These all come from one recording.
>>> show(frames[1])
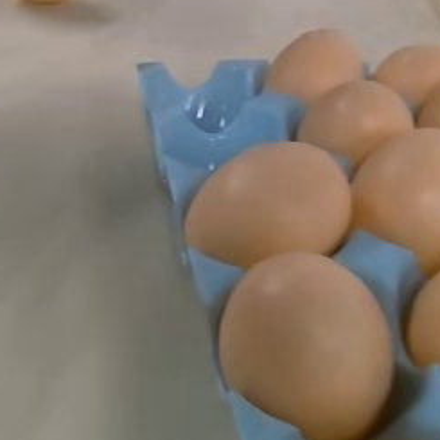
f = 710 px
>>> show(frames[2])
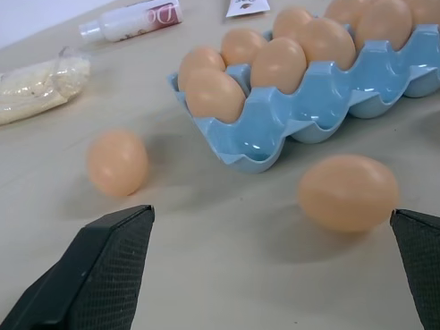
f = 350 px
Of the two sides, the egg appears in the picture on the right.
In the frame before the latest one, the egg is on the right.
